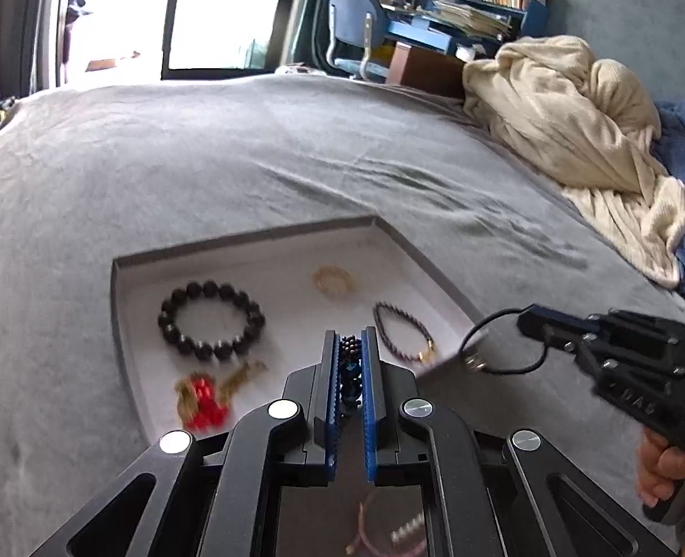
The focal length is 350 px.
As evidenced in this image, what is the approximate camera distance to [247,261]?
337 mm

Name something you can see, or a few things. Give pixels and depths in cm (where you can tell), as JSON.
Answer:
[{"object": "grey bed", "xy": [239, 165], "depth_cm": 49.0}, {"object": "pink cord bracelet", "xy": [387, 540]}, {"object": "thin black cord bracelet", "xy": [506, 344]}, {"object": "dark purple beaded bracelet", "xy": [404, 332]}, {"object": "chunky black bead bracelet", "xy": [211, 321]}]

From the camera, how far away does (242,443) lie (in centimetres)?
6.9

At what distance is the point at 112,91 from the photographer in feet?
2.029

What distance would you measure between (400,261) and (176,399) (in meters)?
0.270

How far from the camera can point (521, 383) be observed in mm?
300

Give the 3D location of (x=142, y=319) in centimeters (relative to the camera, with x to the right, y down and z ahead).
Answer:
(-16.6, 3.6, 25.6)

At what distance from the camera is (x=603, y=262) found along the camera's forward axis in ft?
1.929

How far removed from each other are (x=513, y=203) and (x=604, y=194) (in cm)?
39.0

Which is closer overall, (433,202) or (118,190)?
(118,190)

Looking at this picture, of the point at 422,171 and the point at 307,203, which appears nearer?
the point at 307,203

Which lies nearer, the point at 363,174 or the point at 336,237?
the point at 336,237

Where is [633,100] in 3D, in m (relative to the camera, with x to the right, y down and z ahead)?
(0.870, -0.513, 0.668)

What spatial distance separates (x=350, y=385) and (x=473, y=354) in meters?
0.236

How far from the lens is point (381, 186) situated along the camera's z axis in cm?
53.5

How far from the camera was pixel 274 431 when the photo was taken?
7.3 centimetres

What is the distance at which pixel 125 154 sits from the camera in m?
0.441

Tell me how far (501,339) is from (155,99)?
2.670ft
